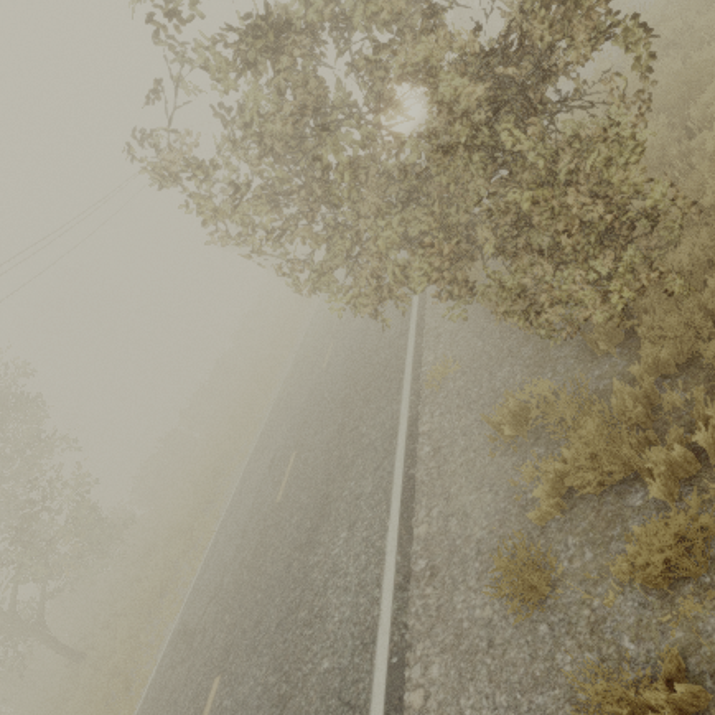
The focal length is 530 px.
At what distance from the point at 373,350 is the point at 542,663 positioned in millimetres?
8706

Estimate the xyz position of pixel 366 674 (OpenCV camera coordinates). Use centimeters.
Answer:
(9, 327, 526)

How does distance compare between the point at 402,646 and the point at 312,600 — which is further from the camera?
the point at 312,600

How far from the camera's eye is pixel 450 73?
4145 mm

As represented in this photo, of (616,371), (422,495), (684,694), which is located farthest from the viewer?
(422,495)

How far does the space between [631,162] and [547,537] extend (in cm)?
335

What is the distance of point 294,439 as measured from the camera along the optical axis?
12.6 m

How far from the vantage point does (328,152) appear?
632cm

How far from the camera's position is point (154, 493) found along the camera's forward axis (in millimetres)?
27144

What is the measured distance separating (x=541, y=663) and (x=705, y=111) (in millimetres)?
7253

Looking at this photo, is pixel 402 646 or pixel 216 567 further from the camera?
pixel 216 567

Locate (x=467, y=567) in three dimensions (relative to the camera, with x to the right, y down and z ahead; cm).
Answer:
(114, 219, 536)

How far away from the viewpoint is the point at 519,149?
435cm

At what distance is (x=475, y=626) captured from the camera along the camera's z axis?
15.6 feet

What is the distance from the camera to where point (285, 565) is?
831 cm

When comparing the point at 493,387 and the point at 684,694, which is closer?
the point at 684,694

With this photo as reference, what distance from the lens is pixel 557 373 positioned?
6307 millimetres

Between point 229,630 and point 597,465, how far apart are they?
6855 millimetres

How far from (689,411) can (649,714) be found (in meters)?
2.58

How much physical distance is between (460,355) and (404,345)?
220cm

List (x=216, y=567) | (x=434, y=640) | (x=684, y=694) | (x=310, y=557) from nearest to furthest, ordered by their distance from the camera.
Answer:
(x=684, y=694), (x=434, y=640), (x=310, y=557), (x=216, y=567)
